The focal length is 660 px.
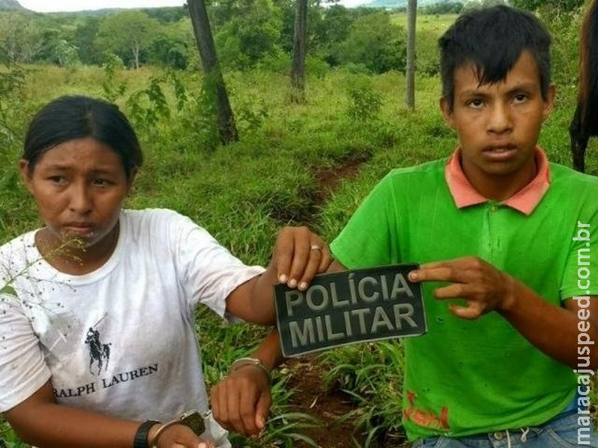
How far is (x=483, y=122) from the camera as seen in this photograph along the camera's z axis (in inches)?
55.5

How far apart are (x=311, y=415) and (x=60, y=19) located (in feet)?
205

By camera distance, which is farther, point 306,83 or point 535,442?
point 306,83

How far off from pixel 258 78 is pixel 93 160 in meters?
10.7

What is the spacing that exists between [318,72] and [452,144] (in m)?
8.77

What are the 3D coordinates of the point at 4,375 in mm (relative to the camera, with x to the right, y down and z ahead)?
(-632, 324, 1412)

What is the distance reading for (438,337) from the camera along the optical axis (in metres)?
1.54

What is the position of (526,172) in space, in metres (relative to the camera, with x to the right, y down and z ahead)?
(0.52, -0.12, 1.49)

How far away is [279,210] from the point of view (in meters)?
4.83

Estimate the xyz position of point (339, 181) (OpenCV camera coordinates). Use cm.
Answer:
(37, -38, 593)

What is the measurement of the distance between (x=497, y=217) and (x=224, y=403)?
2.38ft

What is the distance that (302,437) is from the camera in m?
2.31

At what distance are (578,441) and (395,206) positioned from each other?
2.16ft

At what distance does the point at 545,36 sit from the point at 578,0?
743 cm

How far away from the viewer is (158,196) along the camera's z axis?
5.20 m

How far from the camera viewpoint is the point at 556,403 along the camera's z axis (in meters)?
1.51

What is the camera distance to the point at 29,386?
143cm

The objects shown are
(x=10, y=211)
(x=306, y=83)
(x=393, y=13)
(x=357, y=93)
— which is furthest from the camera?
(x=393, y=13)

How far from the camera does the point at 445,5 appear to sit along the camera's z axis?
35.2 meters

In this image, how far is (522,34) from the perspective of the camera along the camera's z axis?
1437mm

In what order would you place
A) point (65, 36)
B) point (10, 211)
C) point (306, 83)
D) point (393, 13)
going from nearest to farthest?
point (10, 211) → point (306, 83) → point (65, 36) → point (393, 13)

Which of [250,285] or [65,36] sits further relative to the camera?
[65,36]
